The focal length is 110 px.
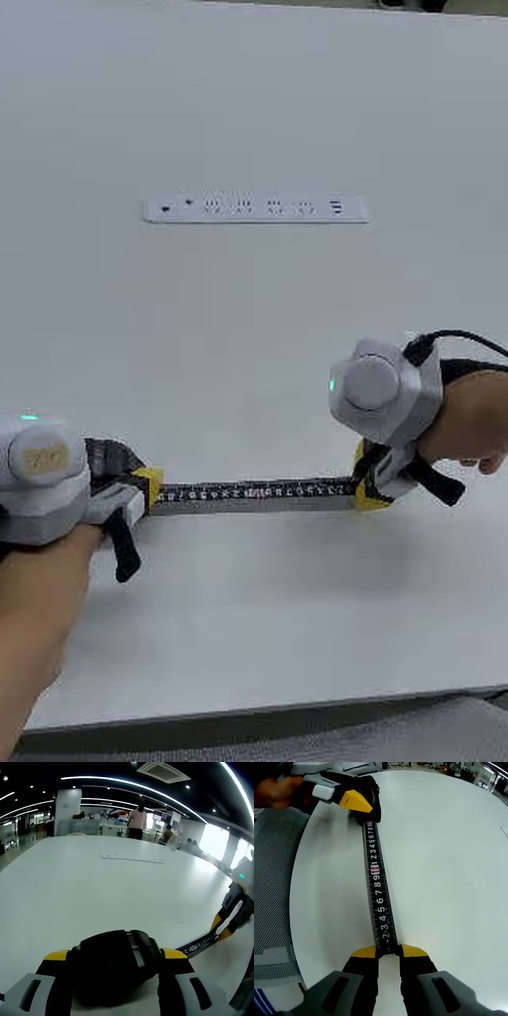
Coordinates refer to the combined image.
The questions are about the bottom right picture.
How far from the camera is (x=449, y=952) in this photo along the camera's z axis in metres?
0.109

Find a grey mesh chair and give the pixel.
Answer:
[264,893]

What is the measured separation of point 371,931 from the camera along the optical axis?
0.432 feet

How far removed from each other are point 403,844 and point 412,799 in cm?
15.5

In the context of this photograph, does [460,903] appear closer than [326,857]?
Yes

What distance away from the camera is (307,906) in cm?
15.4

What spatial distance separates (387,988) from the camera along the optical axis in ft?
0.351

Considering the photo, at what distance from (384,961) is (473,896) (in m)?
0.155

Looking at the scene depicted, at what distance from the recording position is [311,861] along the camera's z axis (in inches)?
7.00

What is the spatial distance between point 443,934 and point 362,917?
107mm

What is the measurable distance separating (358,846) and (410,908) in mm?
123

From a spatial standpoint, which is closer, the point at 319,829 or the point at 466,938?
the point at 466,938

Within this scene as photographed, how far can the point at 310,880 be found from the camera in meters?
0.166

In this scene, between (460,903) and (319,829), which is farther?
(319,829)

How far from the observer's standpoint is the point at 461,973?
94 millimetres

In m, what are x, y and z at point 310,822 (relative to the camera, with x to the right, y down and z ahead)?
(-0.197, -0.181, 0.224)

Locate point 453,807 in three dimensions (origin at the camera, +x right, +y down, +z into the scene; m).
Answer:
(0.171, -0.205, 0.177)

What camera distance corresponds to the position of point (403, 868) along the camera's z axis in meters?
0.148
